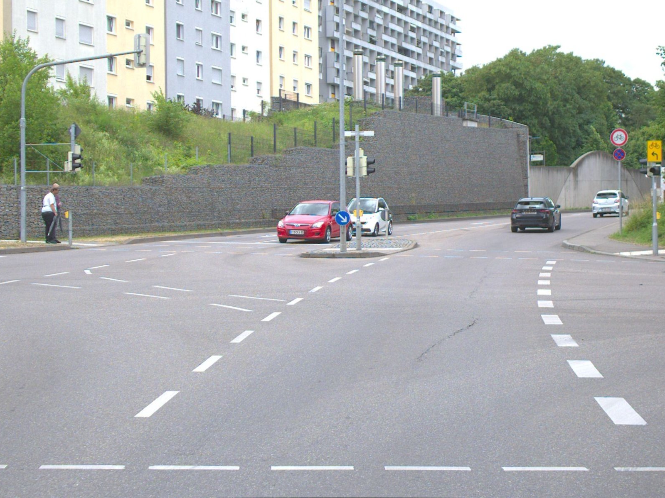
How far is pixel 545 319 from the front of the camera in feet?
67.4

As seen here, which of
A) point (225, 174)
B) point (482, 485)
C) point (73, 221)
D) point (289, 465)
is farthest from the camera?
point (225, 174)

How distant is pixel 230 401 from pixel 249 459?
2.76m

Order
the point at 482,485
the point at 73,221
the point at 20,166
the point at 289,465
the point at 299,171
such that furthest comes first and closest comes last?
the point at 299,171
the point at 20,166
the point at 73,221
the point at 289,465
the point at 482,485

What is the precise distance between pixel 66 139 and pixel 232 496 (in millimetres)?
43524

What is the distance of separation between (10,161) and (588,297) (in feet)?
99.4

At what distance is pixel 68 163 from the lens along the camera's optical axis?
53.6 metres

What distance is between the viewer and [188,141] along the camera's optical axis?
6348cm

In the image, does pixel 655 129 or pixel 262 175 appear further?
pixel 262 175

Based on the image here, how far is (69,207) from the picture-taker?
44.4 metres

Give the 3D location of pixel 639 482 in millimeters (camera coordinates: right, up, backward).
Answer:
(1831, -1384, -8516)

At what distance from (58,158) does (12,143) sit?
10.3ft

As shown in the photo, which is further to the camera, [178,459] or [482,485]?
[178,459]

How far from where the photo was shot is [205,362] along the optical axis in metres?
14.7

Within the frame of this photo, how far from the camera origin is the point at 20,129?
49698 millimetres

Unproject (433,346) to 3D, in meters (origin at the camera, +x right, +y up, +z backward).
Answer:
(1.19, -1.14, -16.69)

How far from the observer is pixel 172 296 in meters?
24.2

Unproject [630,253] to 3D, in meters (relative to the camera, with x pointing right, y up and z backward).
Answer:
(8.78, -0.12, -41.97)

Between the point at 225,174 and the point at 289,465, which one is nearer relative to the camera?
the point at 289,465

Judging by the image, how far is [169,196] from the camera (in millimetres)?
55620

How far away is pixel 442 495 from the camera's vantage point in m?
8.04

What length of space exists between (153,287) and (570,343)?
36.1 ft

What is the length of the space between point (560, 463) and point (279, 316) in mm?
11872
